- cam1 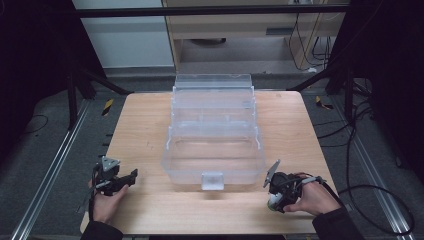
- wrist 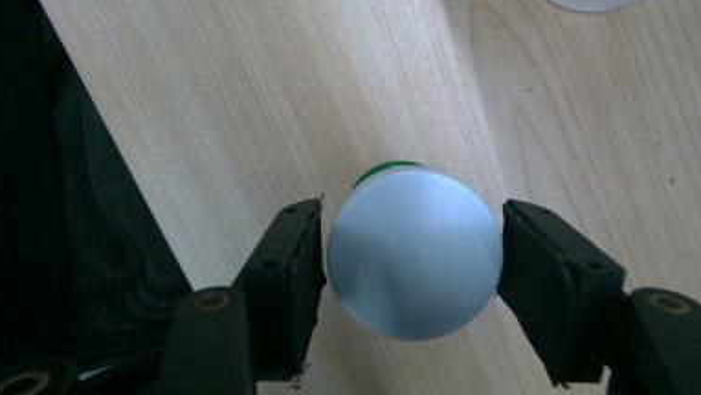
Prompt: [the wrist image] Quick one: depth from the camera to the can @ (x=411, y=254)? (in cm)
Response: 8.4 cm

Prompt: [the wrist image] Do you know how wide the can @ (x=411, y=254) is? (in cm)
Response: 3.7 cm

